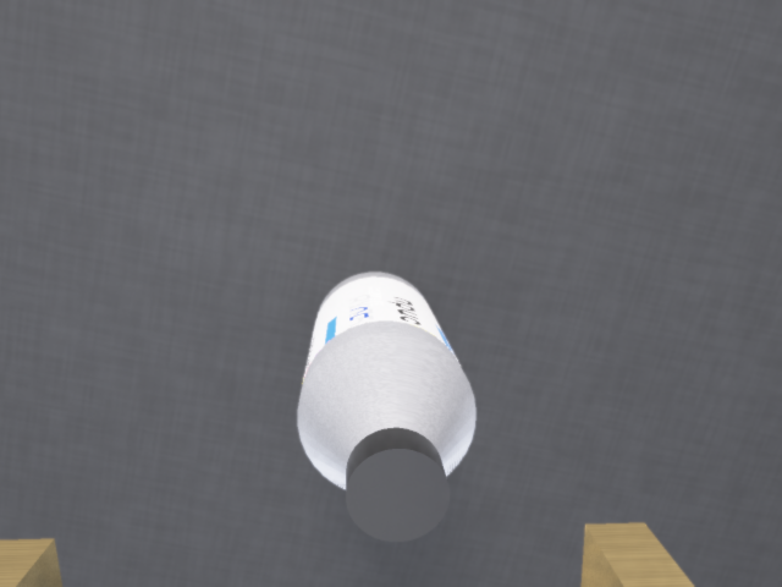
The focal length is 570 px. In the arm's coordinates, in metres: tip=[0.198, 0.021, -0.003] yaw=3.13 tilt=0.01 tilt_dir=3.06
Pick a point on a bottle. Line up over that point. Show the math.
Bottle: pixel (385, 405)
Where the gripper would land: (333, 401)
Offset right in the picture: about 0.018 m
Offset up in the picture: about 0.003 m
Picture right, in the arm's axes = (cos(yaw), sin(yaw)) = (cos(3.13), sin(3.13)) = (-1.000, 0.012)
Picture up, in the arm's axes = (-sin(yaw), cos(yaw)) = (-0.012, -1.000)
Move = offset right * picture right + offset up * picture up = 0.018 * (-1.000, 0.012) + 0.003 * (-0.012, -1.000) = (-0.018, -0.003) m
Goal = tip + move = (0.198, 0.021) + (-0.018, -0.003) = (0.180, 0.018) m
Distance to move = sqrt((-0.018)^2 + (-0.003)^2) = 0.018 m
Lined up before the move (within 0.02 m)? 0.018 < 0.02, so yes
